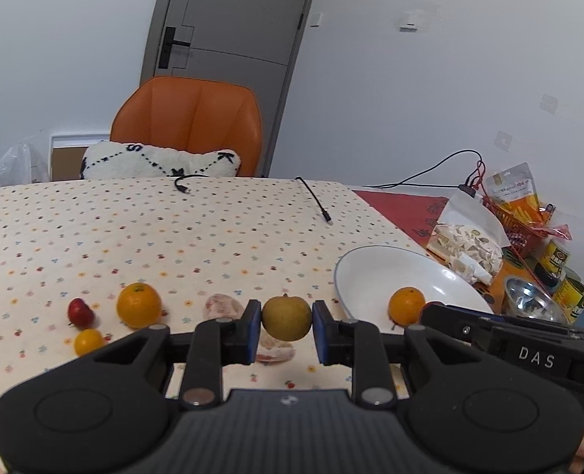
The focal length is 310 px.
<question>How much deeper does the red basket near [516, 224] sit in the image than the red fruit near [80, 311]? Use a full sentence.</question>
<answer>The front-to-back separation from the red fruit near [80, 311] back to the red basket near [516, 224] is 432 mm.</answer>
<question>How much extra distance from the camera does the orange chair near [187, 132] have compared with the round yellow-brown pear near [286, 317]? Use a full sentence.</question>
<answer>The additional distance from the camera to the orange chair near [187, 132], beyond the round yellow-brown pear near [286, 317], is 742 mm.</answer>
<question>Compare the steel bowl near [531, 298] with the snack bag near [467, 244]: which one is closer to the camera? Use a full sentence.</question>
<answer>Of the steel bowl near [531, 298] and the snack bag near [467, 244], the camera is closer to the steel bowl.</answer>
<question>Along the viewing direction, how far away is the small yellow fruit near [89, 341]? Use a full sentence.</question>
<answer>Relative to the camera, the small yellow fruit near [89, 341] sits at a depth of 178 mm.</answer>
